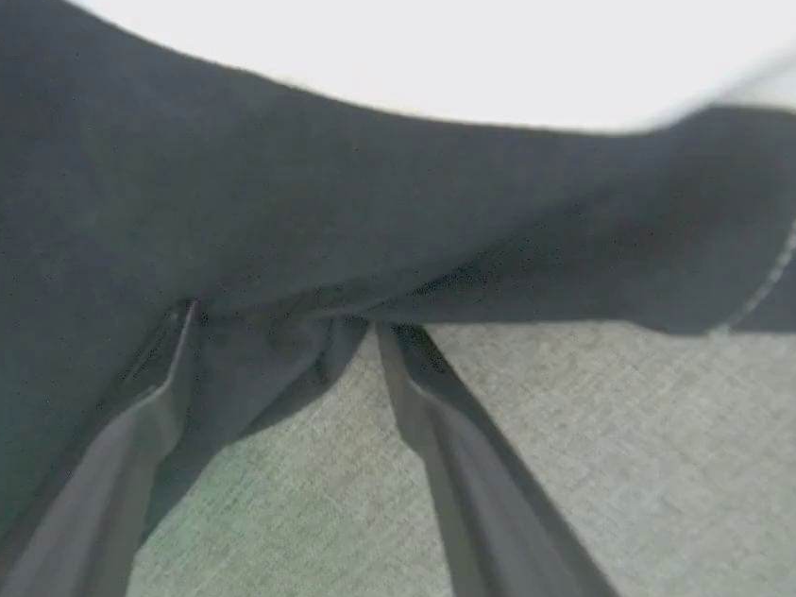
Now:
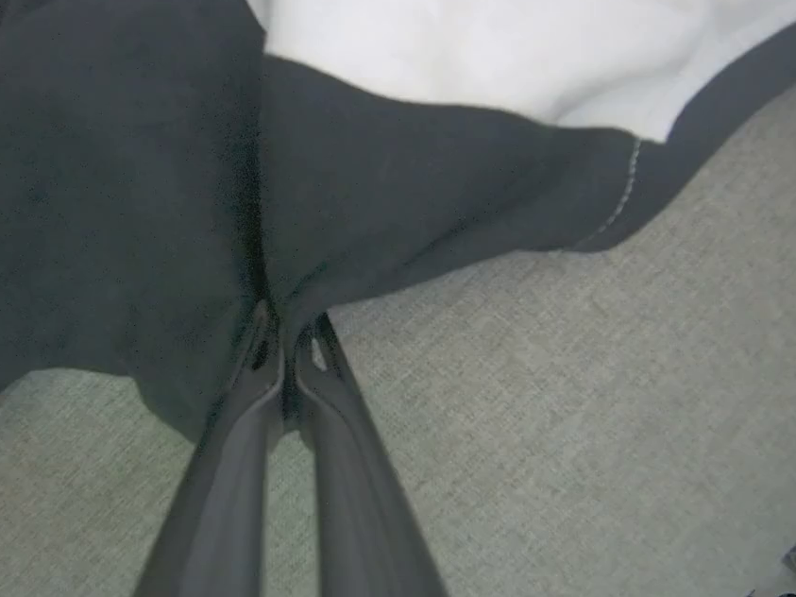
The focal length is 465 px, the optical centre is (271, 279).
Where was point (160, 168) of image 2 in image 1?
[89, 387]
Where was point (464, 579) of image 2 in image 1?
out of view
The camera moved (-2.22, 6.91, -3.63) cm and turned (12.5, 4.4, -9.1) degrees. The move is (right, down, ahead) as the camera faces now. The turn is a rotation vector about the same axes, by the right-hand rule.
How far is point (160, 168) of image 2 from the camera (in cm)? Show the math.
Match in image 1: (89, 387)
Lens distortion: small
Without the rotation = (89, 387) rotated by (-12.5, -4.4, 9.1) degrees = (6, 470)
Disparity in y = 470 - 168 = 302 px
Pixels from centre = 470 - 279 = 191 px
Depth = (focal length * move down - pixels from centre * move ahead) / disparity = (465 * 6.91 - 191 * (-3.63)) / 302 = (3213.15 - (-693.33)) / 302 = 3906.48 / 302 = 12.9 cm
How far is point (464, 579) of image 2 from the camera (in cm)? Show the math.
Match in image 1: out of view, so can't triangulate
Depth by eye ≈ 13.6 cm
